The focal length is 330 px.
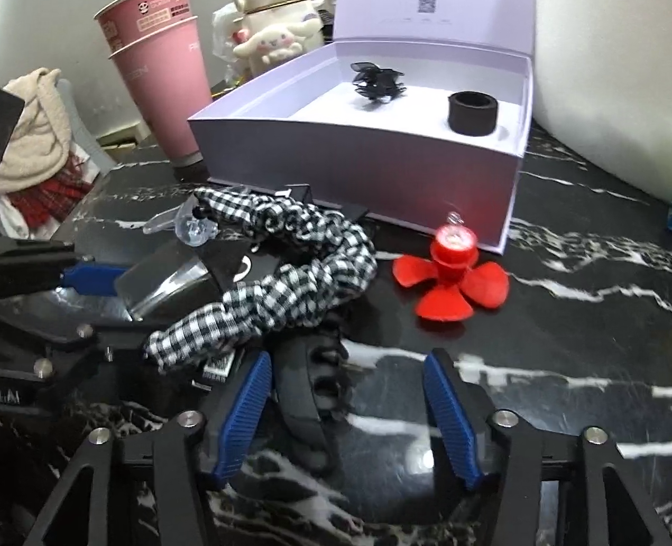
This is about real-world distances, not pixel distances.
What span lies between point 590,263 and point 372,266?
0.128 metres

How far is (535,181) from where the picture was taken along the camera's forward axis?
18.9 centimetres

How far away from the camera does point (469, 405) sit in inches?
3.21

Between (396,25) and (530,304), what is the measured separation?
0.313 meters

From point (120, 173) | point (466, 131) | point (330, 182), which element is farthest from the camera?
point (120, 173)

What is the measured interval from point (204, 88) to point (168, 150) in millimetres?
68

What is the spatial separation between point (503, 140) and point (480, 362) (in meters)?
0.186

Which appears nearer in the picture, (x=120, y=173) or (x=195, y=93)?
(x=195, y=93)

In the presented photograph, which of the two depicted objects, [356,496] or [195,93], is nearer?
[356,496]

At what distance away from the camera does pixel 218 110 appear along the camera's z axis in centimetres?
22.5

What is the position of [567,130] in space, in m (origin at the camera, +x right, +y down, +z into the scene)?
(0.192, -0.119, 0.202)

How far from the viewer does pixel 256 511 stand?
3.82 inches

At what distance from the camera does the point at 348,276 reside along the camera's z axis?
11.8 centimetres

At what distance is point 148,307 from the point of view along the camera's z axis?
0.123 m

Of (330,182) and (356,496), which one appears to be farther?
(330,182)

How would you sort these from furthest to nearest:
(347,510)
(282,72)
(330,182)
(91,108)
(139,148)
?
(91,108) → (139,148) → (282,72) → (330,182) → (347,510)

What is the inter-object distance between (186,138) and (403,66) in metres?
0.237

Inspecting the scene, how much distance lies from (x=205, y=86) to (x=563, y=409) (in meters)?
0.341

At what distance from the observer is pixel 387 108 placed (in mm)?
280

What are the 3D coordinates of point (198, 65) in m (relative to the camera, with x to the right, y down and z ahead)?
(-0.122, -0.180, 0.225)

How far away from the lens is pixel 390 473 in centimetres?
10.1

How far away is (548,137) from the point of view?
225 mm

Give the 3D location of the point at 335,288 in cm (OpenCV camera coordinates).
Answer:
(0.0, 0.5, 11.6)
